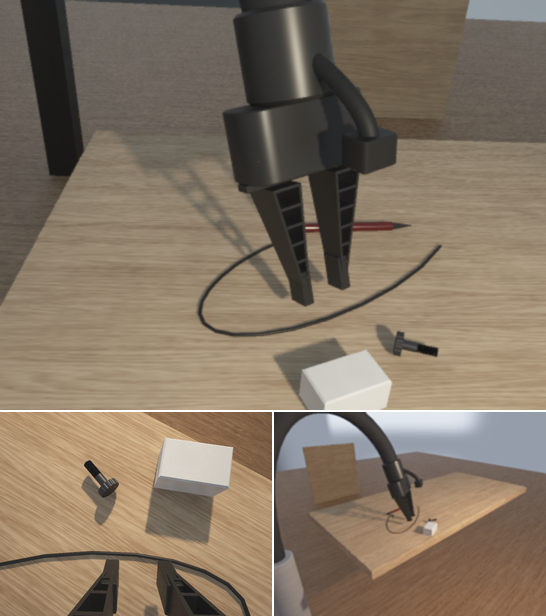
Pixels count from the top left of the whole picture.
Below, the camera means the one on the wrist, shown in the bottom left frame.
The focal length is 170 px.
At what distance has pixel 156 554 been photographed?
5.81 inches

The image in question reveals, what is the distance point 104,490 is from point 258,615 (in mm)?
164

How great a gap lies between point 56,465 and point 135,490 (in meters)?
0.08

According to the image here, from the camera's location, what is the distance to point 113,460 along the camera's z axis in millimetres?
158

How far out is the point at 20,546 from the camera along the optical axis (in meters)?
0.14

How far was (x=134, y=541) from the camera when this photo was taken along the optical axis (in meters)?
0.15

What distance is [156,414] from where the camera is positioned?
3.037 ft

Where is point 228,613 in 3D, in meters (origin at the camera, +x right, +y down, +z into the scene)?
(0.077, 0.083, 0.143)

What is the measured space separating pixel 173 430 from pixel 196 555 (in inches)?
4.68

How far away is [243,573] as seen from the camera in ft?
0.48

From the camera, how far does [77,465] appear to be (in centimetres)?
15.7

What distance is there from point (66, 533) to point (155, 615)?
0.348 ft

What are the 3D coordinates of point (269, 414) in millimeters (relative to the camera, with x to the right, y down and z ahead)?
(704, -527, 941)

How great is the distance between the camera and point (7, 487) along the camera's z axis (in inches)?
5.98

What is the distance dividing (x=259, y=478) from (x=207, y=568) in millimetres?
95

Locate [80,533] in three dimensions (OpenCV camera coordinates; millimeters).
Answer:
(-51, 17, 148)

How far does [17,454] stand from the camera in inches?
6.16
